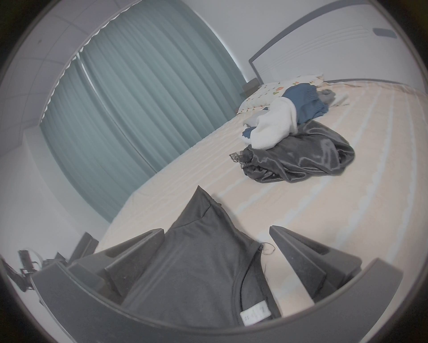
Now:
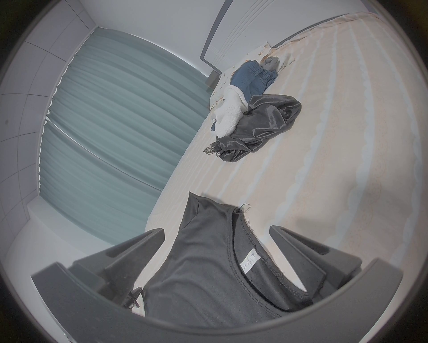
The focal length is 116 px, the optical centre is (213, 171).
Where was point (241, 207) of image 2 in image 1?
[262, 244]
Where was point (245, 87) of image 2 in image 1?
[298, 107]
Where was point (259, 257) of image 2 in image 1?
[269, 314]
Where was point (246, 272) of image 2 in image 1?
[246, 324]
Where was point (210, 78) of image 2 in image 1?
[249, 84]
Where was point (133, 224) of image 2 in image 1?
[115, 193]
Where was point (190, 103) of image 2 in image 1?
[220, 100]
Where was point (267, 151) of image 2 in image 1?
[307, 189]
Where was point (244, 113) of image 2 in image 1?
[290, 134]
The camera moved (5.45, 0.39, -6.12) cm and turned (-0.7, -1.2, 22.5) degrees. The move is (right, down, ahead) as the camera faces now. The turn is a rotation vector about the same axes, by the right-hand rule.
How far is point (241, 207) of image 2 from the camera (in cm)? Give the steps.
Match in image 1: (262, 244)
Lens distortion: too large to triangulate
Estimated depth ≈ 20.7 cm
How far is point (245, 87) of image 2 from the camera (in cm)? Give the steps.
Match in image 1: (298, 107)
Lens distortion: too large to triangulate
Estimated depth ≈ 30.8 cm
